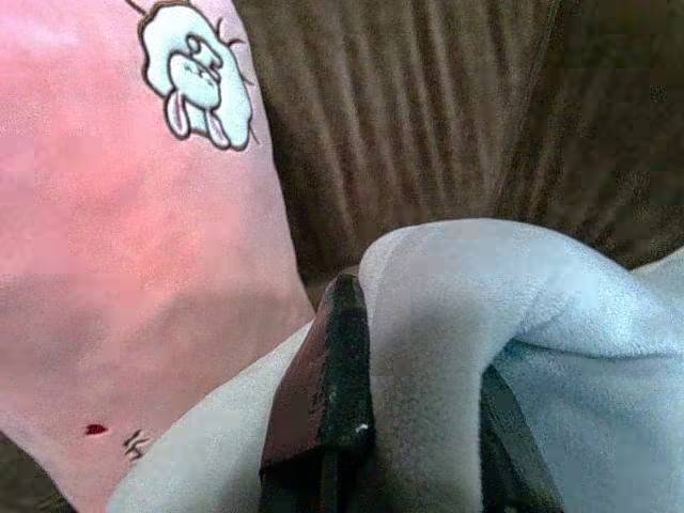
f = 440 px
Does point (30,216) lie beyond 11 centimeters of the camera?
Yes.

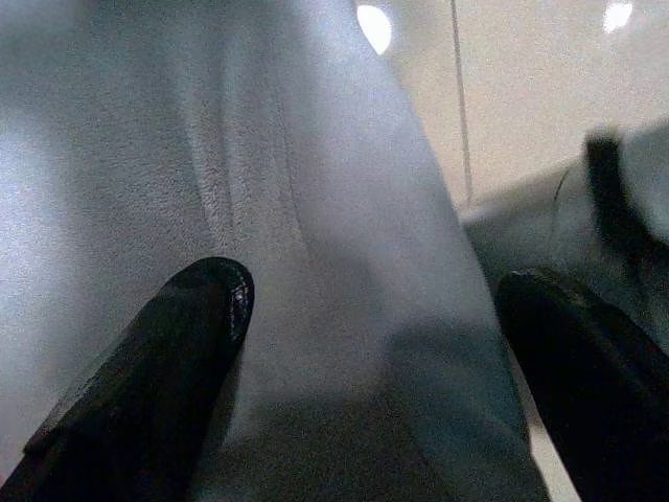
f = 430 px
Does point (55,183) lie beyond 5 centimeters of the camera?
Yes.

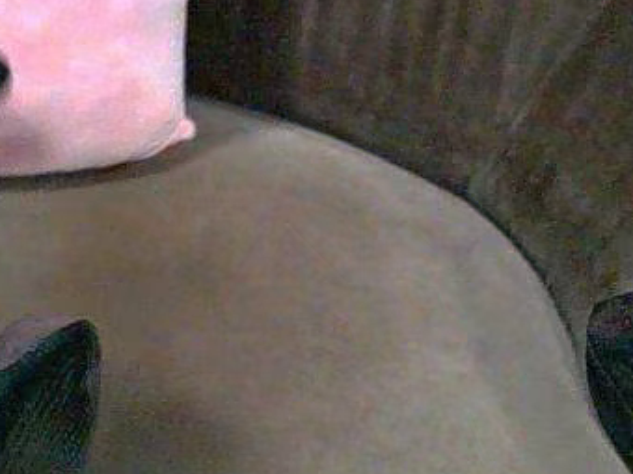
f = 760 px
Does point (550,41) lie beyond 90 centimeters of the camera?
No.

